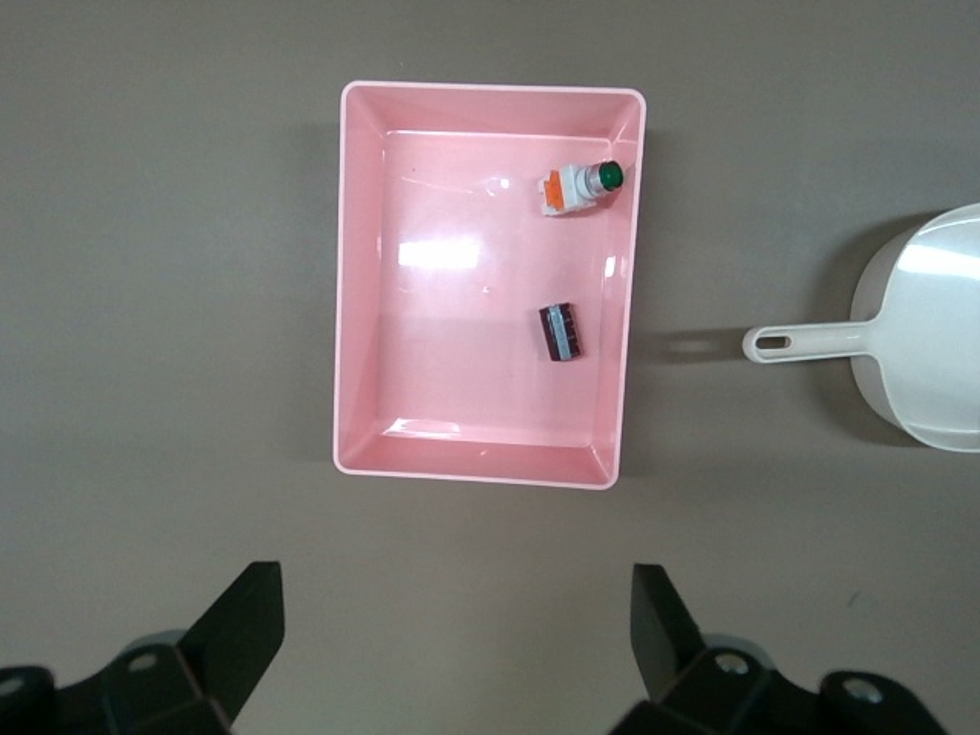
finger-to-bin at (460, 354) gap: 43.2 centimeters
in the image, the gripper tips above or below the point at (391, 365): below
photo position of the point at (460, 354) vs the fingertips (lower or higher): higher
